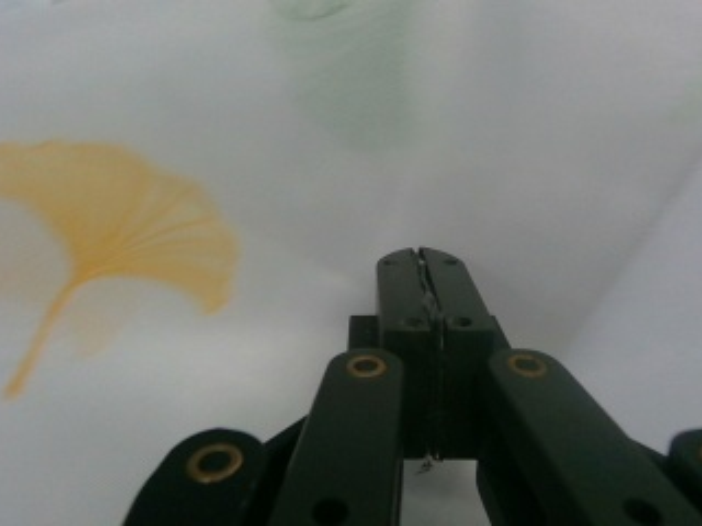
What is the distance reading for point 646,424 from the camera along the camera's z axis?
0.110 metres

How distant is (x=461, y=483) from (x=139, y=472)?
7.0 cm

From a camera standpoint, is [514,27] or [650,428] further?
[514,27]

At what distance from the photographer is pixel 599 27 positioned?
16.9cm

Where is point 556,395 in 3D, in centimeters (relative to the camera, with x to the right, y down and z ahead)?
(2.7, 1.7, 6.1)

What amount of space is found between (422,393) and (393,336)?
10mm

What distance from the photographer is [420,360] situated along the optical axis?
0.248ft

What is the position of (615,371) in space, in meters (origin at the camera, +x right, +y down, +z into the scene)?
(0.066, 0.027, 0.116)

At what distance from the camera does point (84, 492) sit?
0.105 m

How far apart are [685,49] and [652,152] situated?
0.053 meters

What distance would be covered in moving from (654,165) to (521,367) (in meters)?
0.112

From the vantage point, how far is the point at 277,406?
4.46 inches

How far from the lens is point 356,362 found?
0.072 m

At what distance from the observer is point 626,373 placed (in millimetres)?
115

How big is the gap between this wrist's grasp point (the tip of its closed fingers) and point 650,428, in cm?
6.6

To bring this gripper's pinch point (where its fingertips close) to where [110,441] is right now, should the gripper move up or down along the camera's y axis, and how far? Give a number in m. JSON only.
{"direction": "down", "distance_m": 0.034}

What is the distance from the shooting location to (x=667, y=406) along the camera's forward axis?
112 millimetres

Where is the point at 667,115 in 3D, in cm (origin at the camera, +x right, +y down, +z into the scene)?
(10.6, -4.9, 15.2)

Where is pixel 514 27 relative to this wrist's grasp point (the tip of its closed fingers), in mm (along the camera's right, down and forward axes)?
(44, -92, 57)

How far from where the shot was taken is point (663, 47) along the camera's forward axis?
0.166 meters

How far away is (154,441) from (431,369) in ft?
0.232
